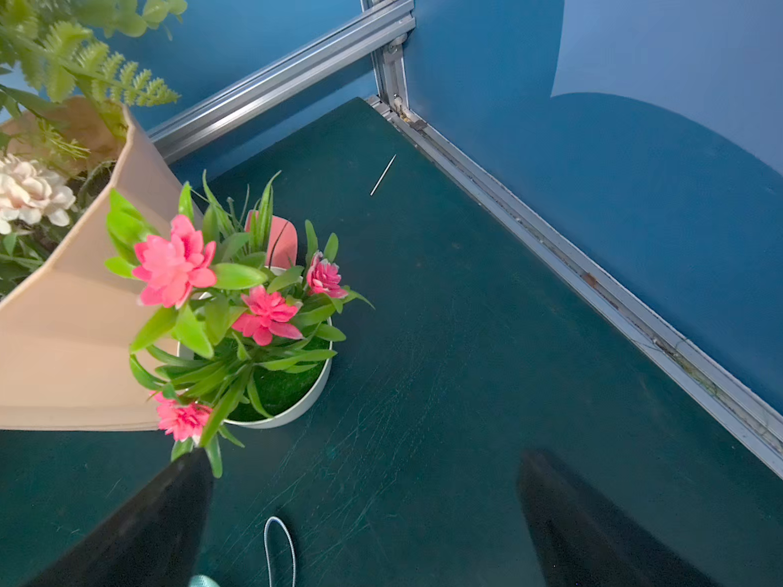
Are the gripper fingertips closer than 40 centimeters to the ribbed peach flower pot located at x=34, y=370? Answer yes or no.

yes

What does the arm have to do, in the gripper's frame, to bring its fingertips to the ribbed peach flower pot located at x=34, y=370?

left by 16.5 centimeters, down by 2.3 centimeters and forward by 7.0 centimeters

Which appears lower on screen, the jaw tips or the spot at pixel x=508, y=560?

the spot at pixel x=508, y=560

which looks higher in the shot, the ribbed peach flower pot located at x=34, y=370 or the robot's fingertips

the ribbed peach flower pot located at x=34, y=370

